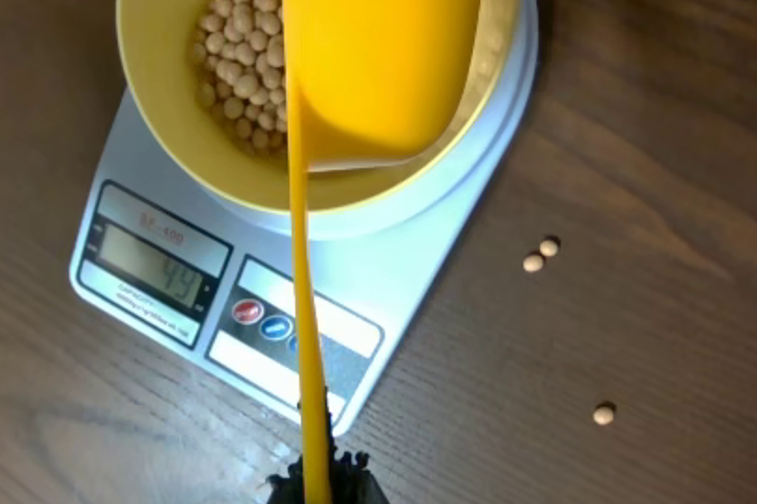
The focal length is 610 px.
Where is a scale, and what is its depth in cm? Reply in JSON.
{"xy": [184, 260], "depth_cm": 26.8}
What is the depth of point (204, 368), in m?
0.28
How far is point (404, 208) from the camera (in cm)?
22.6
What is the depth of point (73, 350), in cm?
31.5
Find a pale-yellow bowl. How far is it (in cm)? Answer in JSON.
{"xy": [171, 90], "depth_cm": 20.2}
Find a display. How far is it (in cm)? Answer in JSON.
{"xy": [129, 252], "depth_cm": 27.6}
